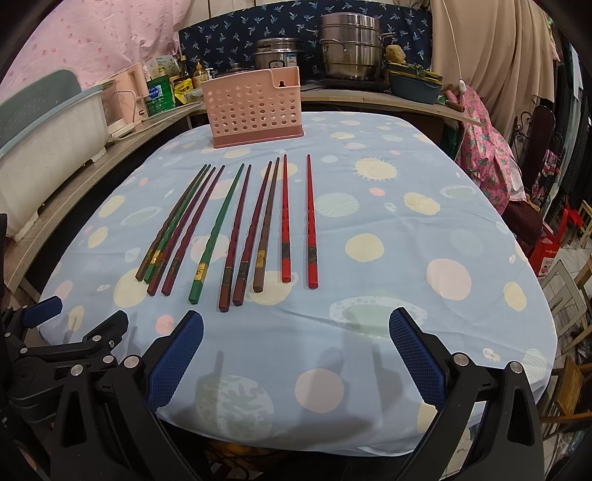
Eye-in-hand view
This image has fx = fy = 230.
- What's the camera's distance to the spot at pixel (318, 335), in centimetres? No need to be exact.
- 15 cm
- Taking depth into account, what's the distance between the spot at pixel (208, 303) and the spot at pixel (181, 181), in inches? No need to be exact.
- 10 in
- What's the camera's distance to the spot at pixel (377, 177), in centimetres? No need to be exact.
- 29 cm
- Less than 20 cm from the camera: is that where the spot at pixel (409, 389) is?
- yes
